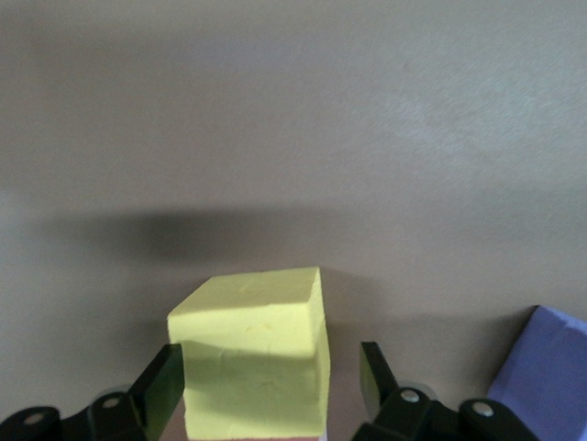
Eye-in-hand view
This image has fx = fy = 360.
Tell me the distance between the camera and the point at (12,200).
214 millimetres
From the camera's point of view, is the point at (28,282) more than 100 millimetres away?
yes
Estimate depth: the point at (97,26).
194 millimetres
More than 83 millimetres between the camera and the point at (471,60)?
yes
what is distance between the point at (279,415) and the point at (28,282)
182 millimetres
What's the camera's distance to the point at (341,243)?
194 millimetres
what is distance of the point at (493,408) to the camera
98 millimetres
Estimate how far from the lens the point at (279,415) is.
144 millimetres
